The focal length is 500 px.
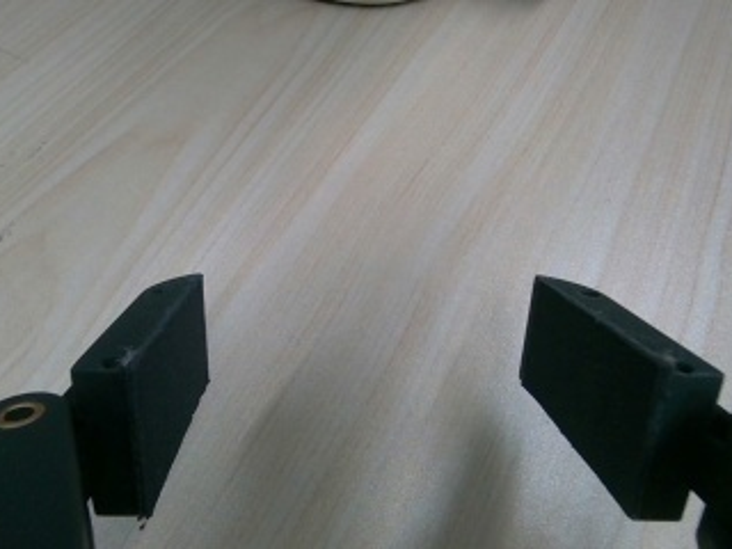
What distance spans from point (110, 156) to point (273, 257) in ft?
0.229

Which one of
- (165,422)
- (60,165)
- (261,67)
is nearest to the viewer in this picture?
(165,422)

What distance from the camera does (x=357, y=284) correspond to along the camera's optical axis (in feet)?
0.451

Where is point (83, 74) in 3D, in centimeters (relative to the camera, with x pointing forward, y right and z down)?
(17.7, -10.6, -7.6)

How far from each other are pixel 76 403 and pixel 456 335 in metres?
0.092

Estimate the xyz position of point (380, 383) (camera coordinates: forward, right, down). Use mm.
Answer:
(124, 3, 27)

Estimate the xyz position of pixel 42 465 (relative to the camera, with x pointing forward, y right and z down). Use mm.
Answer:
(52, -36, 22)

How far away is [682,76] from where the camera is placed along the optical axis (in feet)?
0.585

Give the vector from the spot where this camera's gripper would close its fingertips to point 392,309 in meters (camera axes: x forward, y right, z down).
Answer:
(0.020, 0.007, 0.002)

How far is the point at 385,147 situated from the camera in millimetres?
161

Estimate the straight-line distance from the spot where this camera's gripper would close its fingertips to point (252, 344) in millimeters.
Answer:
35

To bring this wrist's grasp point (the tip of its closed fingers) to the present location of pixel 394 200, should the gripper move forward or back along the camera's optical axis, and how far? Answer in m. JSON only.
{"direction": "forward", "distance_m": 0.037}

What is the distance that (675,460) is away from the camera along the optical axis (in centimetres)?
7.2

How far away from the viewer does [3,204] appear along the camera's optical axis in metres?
0.149

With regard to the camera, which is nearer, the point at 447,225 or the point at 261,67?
the point at 447,225

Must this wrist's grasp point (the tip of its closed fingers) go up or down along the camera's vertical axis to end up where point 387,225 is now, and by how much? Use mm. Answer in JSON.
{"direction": "up", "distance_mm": 22}

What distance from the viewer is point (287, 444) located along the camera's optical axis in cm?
11.7

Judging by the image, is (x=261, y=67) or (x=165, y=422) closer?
(x=165, y=422)

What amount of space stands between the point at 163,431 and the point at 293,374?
0.052 meters

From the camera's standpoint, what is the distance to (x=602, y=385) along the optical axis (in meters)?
0.080

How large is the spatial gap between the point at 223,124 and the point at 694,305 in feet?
0.490

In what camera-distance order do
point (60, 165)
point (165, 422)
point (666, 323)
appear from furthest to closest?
point (60, 165) → point (666, 323) → point (165, 422)

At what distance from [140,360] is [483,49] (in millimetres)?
168

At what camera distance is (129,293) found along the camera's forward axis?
0.135m

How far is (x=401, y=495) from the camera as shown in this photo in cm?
11.2

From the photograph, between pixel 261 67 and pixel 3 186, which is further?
pixel 261 67
